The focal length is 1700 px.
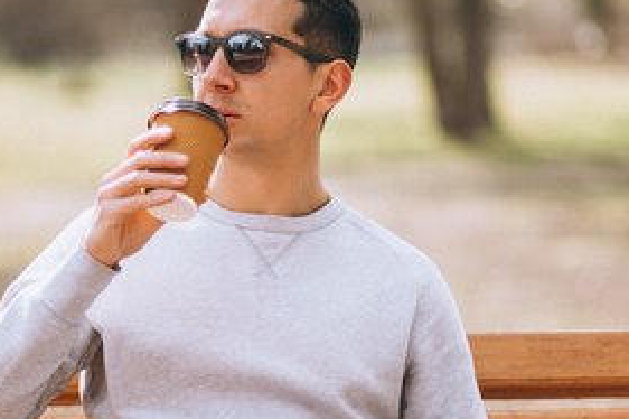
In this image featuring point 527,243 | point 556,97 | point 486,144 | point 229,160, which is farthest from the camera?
point 556,97

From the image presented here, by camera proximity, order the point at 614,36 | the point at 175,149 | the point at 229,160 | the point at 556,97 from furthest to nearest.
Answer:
the point at 614,36 → the point at 556,97 → the point at 229,160 → the point at 175,149

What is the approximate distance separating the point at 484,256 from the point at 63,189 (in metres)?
6.89

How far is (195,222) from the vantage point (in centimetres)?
305

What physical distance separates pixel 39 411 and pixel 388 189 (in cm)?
1507

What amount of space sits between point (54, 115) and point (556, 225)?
1844 cm

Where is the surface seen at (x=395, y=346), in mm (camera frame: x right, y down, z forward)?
(143, 243, 3017)

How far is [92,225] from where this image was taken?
2.67 metres

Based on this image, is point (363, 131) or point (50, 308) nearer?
point (50, 308)

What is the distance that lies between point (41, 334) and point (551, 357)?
1074 mm

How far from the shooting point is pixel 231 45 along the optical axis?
2993 mm

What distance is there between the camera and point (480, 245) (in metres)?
13.8

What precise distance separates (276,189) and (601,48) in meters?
46.2

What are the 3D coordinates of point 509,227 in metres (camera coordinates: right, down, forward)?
(1.70, 0.16, 14.90)

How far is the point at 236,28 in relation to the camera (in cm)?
301

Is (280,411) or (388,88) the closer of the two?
(280,411)

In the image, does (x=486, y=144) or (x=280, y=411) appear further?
(x=486, y=144)

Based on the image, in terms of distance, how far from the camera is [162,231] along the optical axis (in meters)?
3.01

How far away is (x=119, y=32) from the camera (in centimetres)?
5452

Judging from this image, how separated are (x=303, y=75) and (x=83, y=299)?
24.6 inches

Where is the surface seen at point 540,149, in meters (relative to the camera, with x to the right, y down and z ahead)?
(2.99, -0.80, 22.67)

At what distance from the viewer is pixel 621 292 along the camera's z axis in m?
11.4

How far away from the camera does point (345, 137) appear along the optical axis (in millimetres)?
25070
